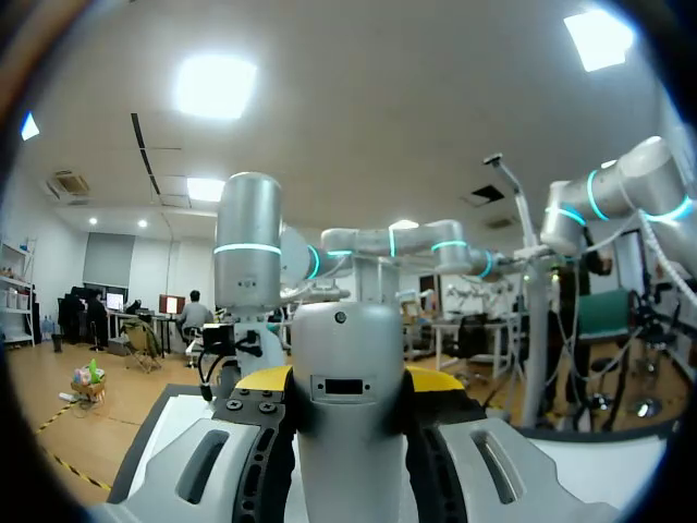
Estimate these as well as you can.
Operator: How far from the camera would you say the spot at (436, 128) is, in metres? Tell me briefly.
Robot: It's roughly 1.78 m from the lens.
Operator: Does the spot at (291, 178) appear closer to the camera than the spot at (452, 301) in this picture? Yes or no?
Robot: Yes
Operator: Please tell me the depth of the spot at (166, 175) as seen from the camera. [metres] Tell me briefly.
Robot: Somewhere near 2.08 m.
Operator: What's the camera depth reading for the spot at (419, 125), in metres? Tell me briefly.
Robot: Roughly 1.78 m from the viewpoint.
Operator: Estimate depth: the spot at (508, 236). [metres] Tell me briefly.
Robot: Somewhere near 4.09 m.
